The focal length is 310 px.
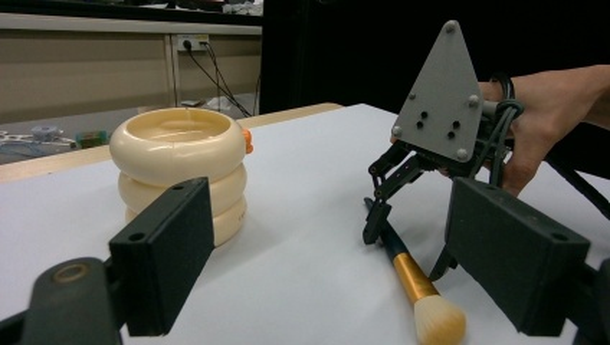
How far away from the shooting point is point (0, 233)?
0.854ft

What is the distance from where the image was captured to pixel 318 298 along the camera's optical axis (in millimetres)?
236

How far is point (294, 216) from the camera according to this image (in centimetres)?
32.5

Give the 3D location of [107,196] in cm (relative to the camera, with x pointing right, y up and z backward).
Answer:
(-20.6, -2.4, -32.3)

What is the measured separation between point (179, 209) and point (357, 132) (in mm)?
515

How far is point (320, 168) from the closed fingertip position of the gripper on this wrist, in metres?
0.314

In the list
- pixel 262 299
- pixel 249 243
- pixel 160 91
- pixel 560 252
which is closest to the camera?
pixel 560 252

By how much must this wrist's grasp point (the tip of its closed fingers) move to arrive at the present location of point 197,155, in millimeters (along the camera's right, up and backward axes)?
(-85, 19, -107)

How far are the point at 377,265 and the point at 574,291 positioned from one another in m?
0.215

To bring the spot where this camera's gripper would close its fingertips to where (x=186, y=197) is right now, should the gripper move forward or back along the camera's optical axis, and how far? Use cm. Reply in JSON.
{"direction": "back", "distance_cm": 3.0}

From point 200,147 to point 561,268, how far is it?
0.681ft

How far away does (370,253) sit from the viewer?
28.7 centimetres

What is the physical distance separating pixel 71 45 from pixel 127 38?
22.2 cm

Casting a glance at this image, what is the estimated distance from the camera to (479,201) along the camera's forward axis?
88 millimetres

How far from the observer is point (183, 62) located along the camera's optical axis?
5.402ft

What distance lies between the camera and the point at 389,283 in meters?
0.256

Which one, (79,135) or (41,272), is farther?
(79,135)

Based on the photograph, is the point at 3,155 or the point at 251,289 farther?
the point at 3,155

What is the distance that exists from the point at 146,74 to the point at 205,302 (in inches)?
63.75

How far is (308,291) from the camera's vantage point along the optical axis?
9.46 inches

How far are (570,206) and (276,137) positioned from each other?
1.372 ft

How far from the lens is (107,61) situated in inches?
55.65

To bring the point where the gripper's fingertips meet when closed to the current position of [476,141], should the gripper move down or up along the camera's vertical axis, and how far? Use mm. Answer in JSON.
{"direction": "up", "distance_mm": 31}

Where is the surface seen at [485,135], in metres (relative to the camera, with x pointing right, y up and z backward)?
(0.134, 0.028, -0.231)

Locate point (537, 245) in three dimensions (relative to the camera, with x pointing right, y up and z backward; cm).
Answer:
(5.1, -1.6, -6.8)

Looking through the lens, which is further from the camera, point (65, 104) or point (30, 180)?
point (65, 104)

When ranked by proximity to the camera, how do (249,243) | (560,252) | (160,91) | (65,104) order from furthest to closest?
(160,91), (65,104), (249,243), (560,252)
